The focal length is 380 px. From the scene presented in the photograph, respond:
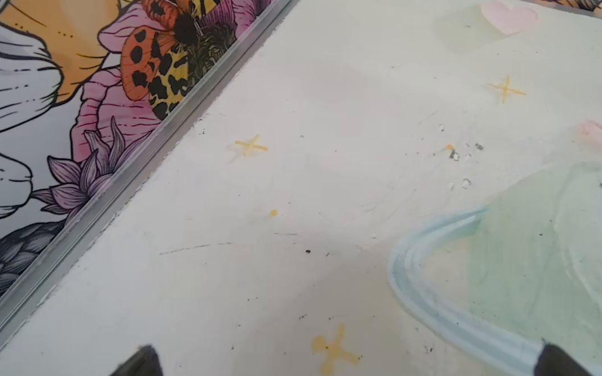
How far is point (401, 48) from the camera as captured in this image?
0.304m

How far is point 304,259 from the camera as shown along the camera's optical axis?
8.62 inches

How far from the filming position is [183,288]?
0.219 metres

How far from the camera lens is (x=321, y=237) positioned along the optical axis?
225mm

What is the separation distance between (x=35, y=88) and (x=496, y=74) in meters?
0.312

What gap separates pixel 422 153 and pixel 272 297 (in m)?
0.128

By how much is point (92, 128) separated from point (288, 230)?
163 millimetres

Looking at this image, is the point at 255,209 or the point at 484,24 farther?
the point at 484,24

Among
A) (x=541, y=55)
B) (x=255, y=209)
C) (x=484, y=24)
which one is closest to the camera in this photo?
(x=255, y=209)

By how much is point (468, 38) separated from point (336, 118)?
14.2 cm

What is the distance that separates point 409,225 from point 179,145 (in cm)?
16.2

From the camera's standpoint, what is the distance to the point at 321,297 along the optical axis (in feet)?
0.678

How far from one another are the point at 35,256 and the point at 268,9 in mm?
298

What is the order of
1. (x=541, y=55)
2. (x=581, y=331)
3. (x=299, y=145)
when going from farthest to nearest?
(x=541, y=55), (x=299, y=145), (x=581, y=331)

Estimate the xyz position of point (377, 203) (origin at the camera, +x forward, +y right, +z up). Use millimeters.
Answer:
(231, 48, -8)

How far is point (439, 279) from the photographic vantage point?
7.98 inches

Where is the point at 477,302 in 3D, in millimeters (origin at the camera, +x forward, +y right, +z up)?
(194, 94, -56)

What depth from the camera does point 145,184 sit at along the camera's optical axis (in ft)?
0.847

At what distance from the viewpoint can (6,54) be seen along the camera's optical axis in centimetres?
22.4

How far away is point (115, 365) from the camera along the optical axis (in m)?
0.203

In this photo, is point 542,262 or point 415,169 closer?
point 542,262

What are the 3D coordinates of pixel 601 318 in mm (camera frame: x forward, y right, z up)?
(181, 155, -63)

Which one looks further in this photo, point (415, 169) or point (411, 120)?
point (411, 120)
